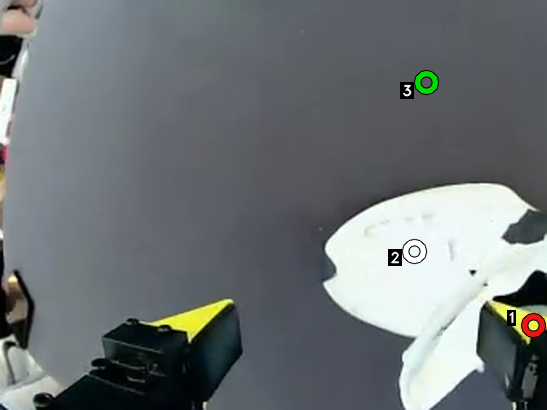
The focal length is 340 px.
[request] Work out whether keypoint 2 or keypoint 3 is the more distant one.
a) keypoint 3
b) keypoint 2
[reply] a
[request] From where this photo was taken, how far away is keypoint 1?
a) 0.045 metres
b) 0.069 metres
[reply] b
